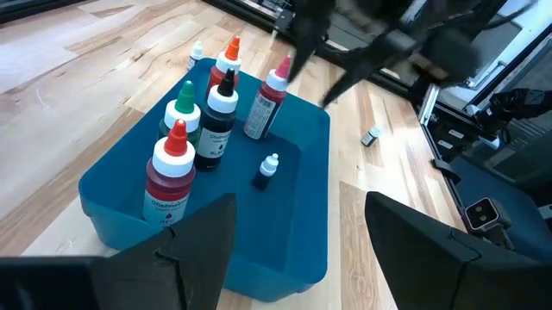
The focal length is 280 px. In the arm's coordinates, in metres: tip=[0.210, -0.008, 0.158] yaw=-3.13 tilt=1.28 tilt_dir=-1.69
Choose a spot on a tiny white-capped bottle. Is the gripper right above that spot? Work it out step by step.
Tiny white-capped bottle: pixel (267, 170)
Spot straight below the gripper: below the picture
Error right in the picture ≈ 0.027 m
Error up in the picture ≈ 0.160 m
Picture right, in the arm's axes = (cos(yaw), sin(yaw)) = (cos(-3.13), sin(-3.13)) = (-1.000, -0.012)
Picture up, in the arm's axes = (-sin(yaw), cos(yaw)) = (0.012, -1.000)
Move = error right · picture right + error up · picture up = 0.027 · (-1.000, -0.012) + 0.160 · (0.012, -1.000) = (-0.025, -0.160) m
New position = tip + move = (0.210, -0.008) + (-0.025, -0.160) = (0.185, -0.168) m
Distance to move = √((-0.025)² + (-0.160)²) = 0.162 m
Lined up (within 0.02 m)? 0.162 ≥ 0.02, so no
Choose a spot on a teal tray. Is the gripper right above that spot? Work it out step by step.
Teal tray: pixel (302, 215)
Spot straight below the gripper: below the picture
Error right in the picture ≈ 0.075 m
Error up in the picture ≈ 0.126 m
Picture right, in the arm's axes = (cos(yaw), sin(yaw)) = (cos(-3.13), sin(-3.13)) = (-1.000, -0.012)
Picture up, in the arm's axes = (-sin(yaw), cos(yaw)) = (0.012, -1.000)
Move = error right · picture right + error up · picture up = 0.075 · (-1.000, -0.012) + 0.126 · (0.012, -1.000) = (-0.073, -0.127) m
New position = tip + move = (0.210, -0.008) + (-0.073, -0.127) = (0.137, -0.135) m
Distance to move = √((-0.073)² + (-0.127)²) = 0.146 m
Lined up (within 0.02 m)? 0.146 ≥ 0.02, so no
